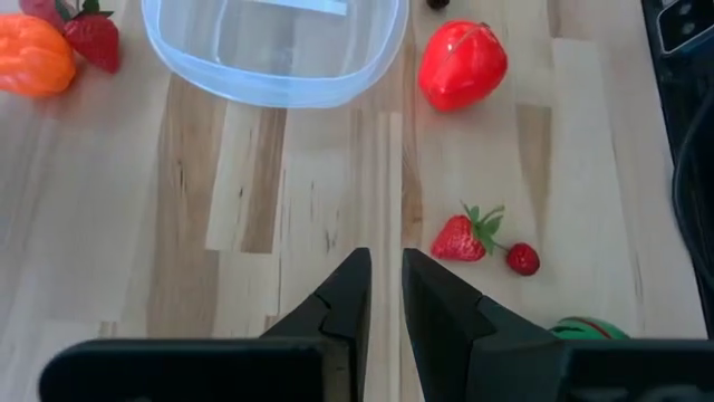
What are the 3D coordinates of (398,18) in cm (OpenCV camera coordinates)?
(3.1, -15.0, 29.0)

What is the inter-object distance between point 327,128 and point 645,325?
264mm

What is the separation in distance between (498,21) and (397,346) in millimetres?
273

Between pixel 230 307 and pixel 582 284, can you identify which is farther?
pixel 582 284

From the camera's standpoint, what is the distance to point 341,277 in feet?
0.275

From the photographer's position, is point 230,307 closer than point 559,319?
Yes

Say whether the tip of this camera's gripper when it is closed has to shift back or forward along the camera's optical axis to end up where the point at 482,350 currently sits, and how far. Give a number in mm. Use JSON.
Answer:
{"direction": "back", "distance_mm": 54}

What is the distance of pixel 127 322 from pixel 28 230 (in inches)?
3.40

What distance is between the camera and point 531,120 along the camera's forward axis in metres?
0.283

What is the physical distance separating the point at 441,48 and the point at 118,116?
0.227m

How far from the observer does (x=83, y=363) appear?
35 millimetres

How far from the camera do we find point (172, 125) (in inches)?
9.84

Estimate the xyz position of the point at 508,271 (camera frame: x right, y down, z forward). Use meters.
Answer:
(0.103, 0.047, 0.250)

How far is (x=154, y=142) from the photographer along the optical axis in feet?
0.806

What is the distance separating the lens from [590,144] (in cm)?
28.3

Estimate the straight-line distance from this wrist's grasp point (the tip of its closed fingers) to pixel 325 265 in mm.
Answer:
134

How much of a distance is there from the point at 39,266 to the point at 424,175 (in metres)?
0.253

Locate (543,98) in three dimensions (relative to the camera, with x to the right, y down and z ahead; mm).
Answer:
(148, -85, 289)

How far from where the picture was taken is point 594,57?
306 millimetres

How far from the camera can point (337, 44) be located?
28.0cm

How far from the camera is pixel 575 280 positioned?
0.253m

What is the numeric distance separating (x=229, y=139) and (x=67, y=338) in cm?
15.4

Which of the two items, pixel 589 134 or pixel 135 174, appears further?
pixel 589 134

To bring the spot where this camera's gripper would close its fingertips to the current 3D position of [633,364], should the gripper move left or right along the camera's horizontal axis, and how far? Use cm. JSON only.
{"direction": "right", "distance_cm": 1.7}

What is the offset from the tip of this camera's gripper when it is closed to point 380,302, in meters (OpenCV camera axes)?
(0.004, 0.045, 0.126)
